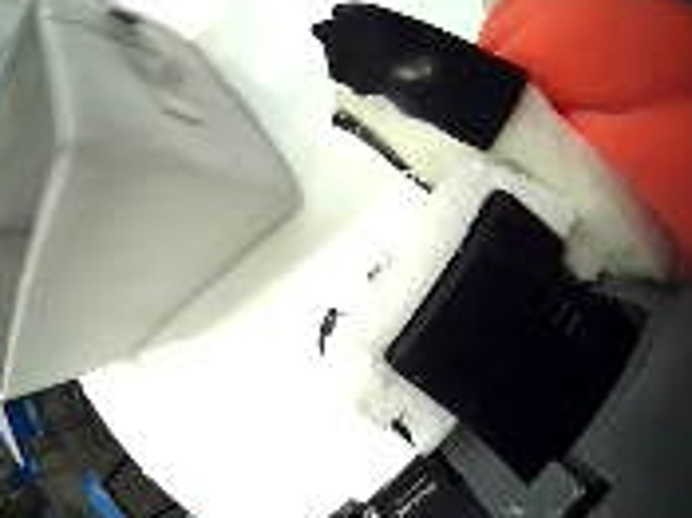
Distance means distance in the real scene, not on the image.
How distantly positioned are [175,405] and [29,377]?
162 mm

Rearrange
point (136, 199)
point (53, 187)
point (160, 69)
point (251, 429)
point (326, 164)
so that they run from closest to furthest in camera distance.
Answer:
point (53, 187) < point (136, 199) < point (160, 69) < point (326, 164) < point (251, 429)

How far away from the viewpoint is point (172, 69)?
5.16 inches

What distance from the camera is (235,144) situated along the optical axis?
0.15m

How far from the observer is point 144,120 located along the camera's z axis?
3.52 inches

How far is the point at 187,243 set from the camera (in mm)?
152

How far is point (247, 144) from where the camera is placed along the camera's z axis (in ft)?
0.56

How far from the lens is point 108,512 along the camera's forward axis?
98.2 cm

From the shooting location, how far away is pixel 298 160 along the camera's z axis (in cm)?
21.3

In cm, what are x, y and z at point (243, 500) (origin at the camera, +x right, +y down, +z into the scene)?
(-9.8, 26.2, 24.4)

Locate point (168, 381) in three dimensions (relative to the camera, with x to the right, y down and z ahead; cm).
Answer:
(-19.1, 13.4, 26.8)

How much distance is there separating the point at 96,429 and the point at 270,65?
3.07 metres

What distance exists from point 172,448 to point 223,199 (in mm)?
332

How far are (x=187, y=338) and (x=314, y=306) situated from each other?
0.467 feet

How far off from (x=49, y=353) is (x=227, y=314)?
0.486 ft

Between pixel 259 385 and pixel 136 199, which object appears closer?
pixel 136 199

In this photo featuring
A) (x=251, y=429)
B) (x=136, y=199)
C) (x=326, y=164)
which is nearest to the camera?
(x=136, y=199)

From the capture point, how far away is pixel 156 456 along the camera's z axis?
28.9 centimetres

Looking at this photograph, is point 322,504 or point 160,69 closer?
point 160,69

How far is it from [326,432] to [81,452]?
3801 millimetres

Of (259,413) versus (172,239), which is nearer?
(172,239)

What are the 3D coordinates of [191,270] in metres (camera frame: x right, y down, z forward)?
(-0.106, 0.007, 0.188)

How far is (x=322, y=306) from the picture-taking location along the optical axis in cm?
21.2
